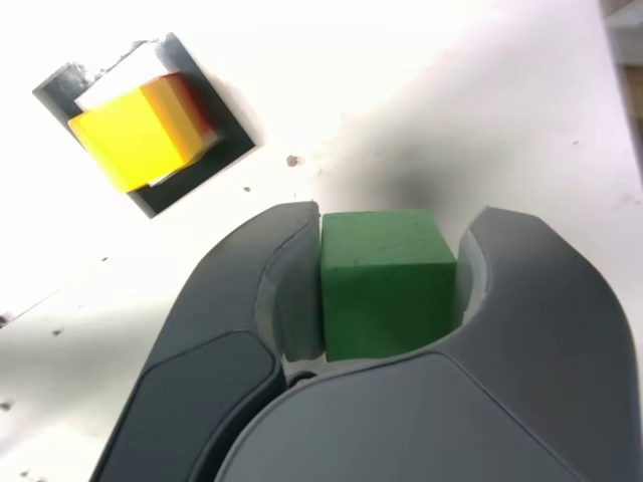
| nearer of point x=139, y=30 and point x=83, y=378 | point x=139, y=30 |
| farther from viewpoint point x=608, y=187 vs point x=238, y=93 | point x=608, y=187 |
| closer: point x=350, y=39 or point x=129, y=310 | point x=350, y=39 |
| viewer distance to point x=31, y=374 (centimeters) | 34.7 |
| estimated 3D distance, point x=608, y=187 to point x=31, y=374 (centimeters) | 50.4 |
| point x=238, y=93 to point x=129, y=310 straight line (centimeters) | 19.8 |
